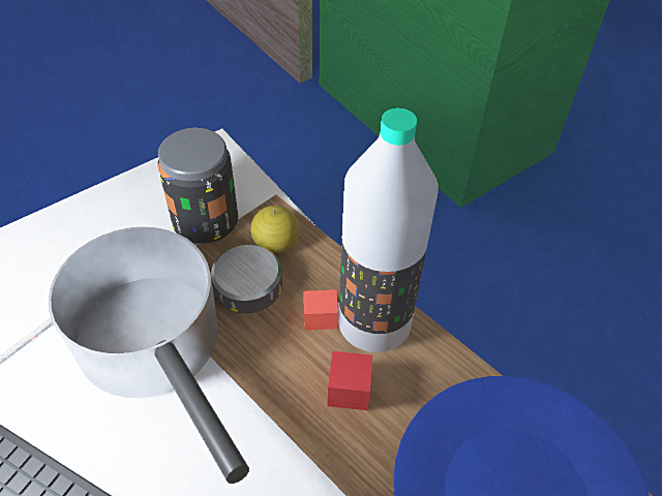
Operator: The can at (246, 278) or the bottle at (385, 236), farther from camera?
Robot: Looks like the can.
Operator: How far off is the point at (213, 466) from whoever took this picture?
Robot: Estimated at 70.9 centimeters.
Operator: Please verify whether the lens is less than 37 centimeters from the pot at (141, 311). Write 1 for yes and 0 for no.
Robot: 0
Operator: The point at (278, 115) — depth?
Robot: It's roughly 250.5 centimeters from the lens.
Operator: I'm checking: the block at (350, 380) further than 150 centimeters from the camera? Write 1 for yes and 0 for no.
Robot: 0
